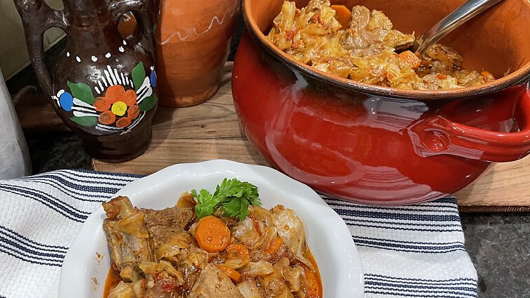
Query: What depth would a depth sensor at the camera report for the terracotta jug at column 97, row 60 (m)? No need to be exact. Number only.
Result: 0.59
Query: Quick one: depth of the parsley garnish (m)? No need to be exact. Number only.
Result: 0.55
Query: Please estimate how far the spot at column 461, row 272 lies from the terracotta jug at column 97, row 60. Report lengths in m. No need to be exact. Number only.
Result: 0.37
